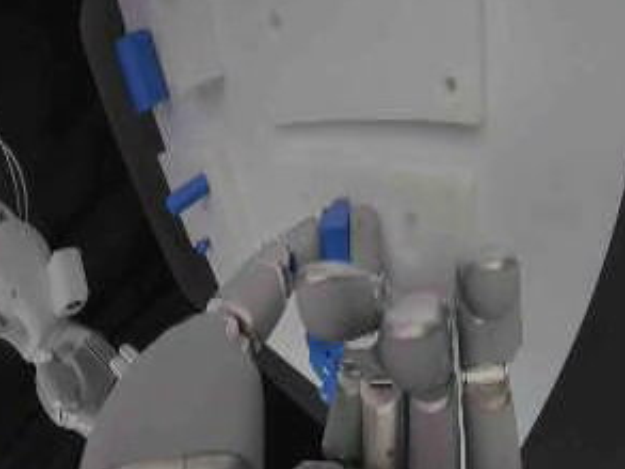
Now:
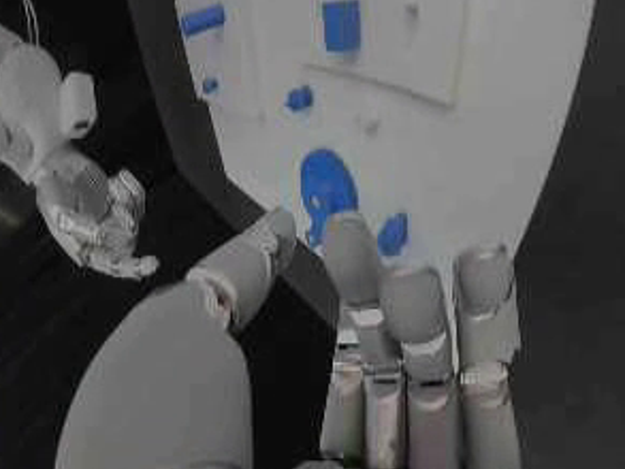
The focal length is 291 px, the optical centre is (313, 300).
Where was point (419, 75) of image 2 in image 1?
[424, 278]
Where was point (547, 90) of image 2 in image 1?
[564, 288]
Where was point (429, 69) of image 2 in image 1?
[436, 273]
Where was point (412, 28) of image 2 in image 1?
[414, 233]
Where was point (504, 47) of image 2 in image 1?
[517, 248]
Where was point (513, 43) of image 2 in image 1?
[526, 244]
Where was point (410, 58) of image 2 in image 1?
[414, 261]
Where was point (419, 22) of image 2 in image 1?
[420, 227]
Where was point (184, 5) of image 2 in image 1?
[168, 166]
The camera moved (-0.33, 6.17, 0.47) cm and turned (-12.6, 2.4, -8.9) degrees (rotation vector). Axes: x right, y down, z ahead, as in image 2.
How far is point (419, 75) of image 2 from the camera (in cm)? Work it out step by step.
In image 1: (424, 278)
Lens distortion: too large to triangulate
Depth ≈ 12.4 cm
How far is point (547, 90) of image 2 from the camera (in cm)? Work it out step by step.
In image 1: (564, 288)
Lens distortion: too large to triangulate
Depth ≈ 8.5 cm
